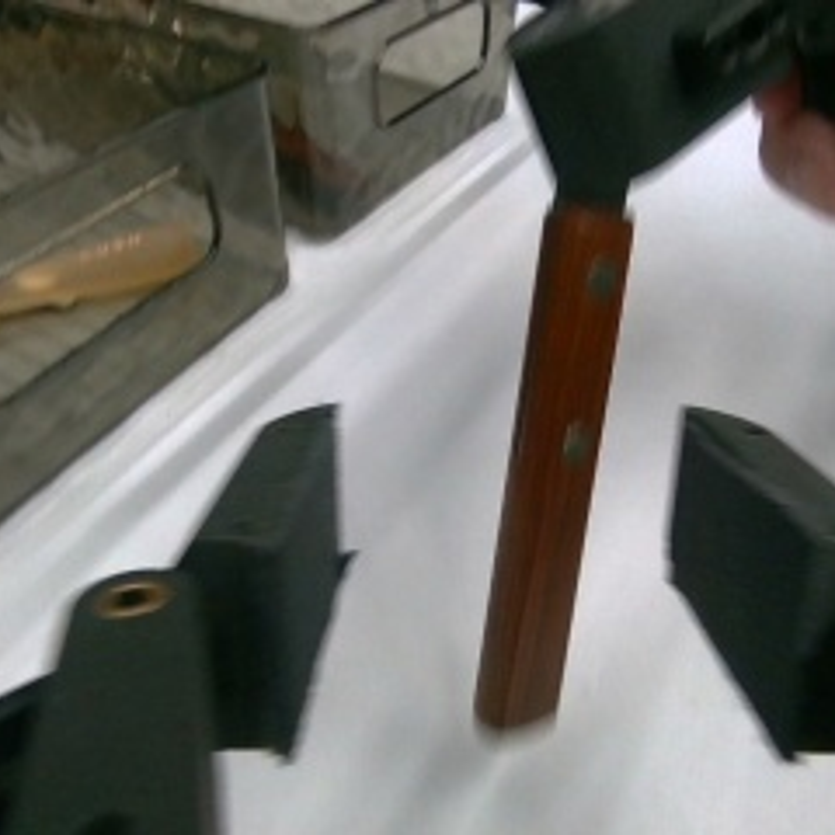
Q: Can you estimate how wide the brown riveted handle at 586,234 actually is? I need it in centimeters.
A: 1.4 centimeters.
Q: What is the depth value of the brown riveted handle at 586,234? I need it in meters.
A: 0.110 meters.
